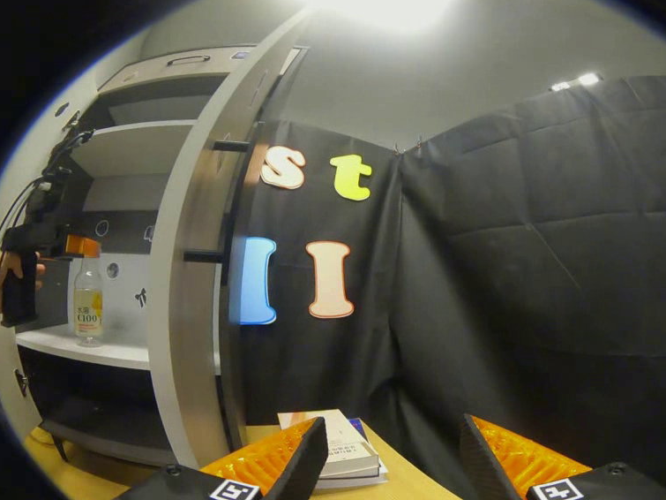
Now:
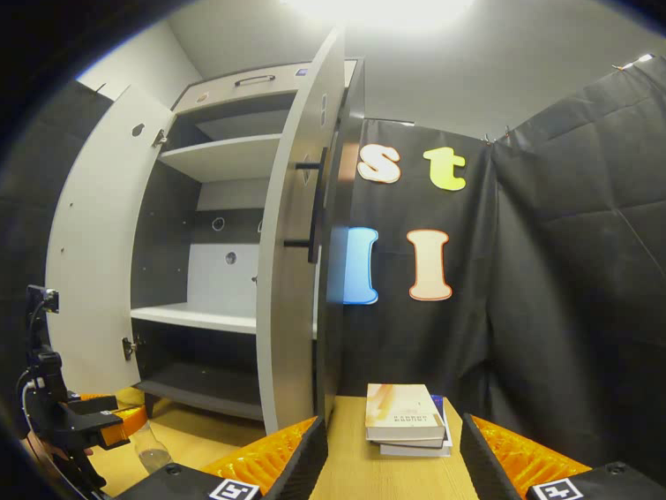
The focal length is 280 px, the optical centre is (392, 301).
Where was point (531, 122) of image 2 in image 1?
[447, 134]
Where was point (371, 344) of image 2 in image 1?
[271, 368]
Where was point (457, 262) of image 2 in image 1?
[358, 276]
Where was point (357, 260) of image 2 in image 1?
[254, 274]
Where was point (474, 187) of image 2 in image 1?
[378, 198]
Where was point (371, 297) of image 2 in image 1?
[269, 316]
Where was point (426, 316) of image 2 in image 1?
[327, 335]
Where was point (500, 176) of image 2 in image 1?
[406, 188]
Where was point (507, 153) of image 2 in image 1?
[416, 164]
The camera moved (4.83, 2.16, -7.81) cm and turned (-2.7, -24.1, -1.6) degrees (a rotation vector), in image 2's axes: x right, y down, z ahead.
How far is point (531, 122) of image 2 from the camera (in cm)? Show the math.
Match in image 1: (447, 134)
Lens distortion: too large to triangulate
Depth ~ 83.9 cm
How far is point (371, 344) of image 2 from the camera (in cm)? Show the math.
Match in image 1: (271, 368)
Lens distortion: too large to triangulate
Depth ~ 97.9 cm
